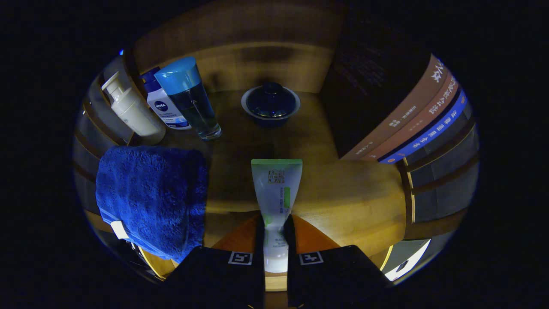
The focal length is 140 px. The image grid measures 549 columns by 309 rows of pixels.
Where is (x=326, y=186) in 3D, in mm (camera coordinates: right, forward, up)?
(63, 172, -39)

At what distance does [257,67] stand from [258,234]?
10.47 inches

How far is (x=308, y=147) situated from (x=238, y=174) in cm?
10.4

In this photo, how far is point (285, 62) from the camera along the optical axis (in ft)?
0.584

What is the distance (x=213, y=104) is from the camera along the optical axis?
0.228m

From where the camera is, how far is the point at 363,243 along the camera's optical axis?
5.32 inches

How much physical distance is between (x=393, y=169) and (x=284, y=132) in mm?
207

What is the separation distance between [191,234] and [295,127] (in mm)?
220

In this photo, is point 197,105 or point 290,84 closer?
point 197,105

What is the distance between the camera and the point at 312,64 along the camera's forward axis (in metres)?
0.179

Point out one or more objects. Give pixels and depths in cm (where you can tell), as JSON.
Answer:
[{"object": "light blue cap", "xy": [180, 75], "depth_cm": 7.4}, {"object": "dark blue label", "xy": [165, 107], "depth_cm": 13.1}, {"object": "wooden countertop", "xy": [343, 201], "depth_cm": 16.3}, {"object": "cream pump dispenser", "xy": [131, 109]}, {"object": "fluffy blue towel", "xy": [150, 199]}]

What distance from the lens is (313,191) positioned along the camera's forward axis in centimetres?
16.9

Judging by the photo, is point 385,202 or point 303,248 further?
point 385,202

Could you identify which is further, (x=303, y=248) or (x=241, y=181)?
(x=241, y=181)

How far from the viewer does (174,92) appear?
0.286ft

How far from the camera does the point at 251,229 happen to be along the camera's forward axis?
10.2cm

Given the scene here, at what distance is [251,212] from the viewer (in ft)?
0.505

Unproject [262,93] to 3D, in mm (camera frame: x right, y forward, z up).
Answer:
(-20, 158, 97)
